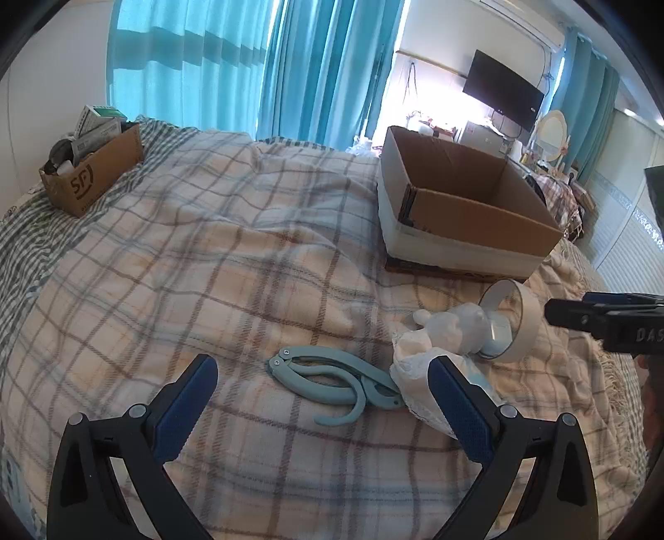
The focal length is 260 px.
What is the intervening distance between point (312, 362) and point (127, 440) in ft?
0.541

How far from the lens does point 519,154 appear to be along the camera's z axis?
57.69 inches

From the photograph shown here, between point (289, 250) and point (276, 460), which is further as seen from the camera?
point (289, 250)

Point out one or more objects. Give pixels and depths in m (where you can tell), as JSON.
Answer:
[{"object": "small cardboard box", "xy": [93, 174]}, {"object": "white round lamp", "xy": [512, 326]}, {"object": "light blue folding hanger", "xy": [332, 380]}, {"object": "crumpled white cloth", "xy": [415, 362], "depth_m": 0.156}]

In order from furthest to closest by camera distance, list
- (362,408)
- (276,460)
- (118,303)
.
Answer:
(118,303) → (362,408) → (276,460)

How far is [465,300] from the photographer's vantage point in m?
0.271

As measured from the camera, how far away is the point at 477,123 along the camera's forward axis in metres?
1.277

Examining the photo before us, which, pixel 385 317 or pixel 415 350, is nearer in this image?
pixel 415 350

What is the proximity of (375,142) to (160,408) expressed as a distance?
230.1 cm

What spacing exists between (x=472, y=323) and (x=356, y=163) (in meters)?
0.346

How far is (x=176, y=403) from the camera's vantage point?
0.067 meters

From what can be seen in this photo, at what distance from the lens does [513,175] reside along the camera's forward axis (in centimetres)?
29.4

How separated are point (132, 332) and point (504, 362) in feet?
1.151

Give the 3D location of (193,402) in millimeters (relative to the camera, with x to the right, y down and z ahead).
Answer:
(-47, 43, 78)

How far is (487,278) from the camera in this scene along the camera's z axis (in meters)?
0.274

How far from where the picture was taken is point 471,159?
32.2 centimetres

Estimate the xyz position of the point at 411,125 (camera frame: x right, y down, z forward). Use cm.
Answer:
(66.1, -116.9, 154.1)

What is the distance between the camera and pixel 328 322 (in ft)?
0.723
